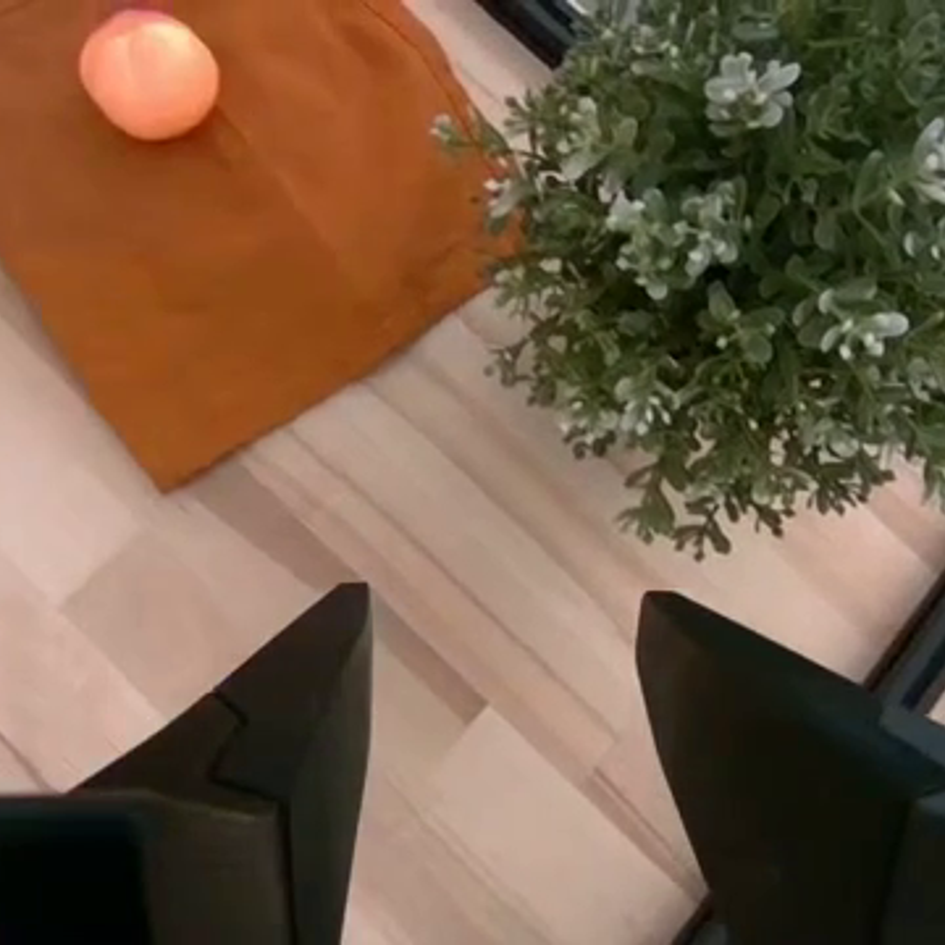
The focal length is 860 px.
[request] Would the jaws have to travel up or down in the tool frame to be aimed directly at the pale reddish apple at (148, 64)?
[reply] up
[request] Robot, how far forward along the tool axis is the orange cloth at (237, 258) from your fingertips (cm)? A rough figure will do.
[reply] 29 centimetres
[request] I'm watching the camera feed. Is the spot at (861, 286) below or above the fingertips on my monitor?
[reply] above
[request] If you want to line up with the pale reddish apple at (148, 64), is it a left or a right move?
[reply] left
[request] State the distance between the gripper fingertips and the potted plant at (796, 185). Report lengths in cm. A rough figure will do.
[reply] 17 centimetres
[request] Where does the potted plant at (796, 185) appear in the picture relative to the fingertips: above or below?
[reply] above
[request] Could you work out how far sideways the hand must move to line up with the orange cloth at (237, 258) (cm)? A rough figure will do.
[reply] left: 9 centimetres
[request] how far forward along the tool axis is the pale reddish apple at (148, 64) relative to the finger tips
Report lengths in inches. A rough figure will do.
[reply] 11 inches
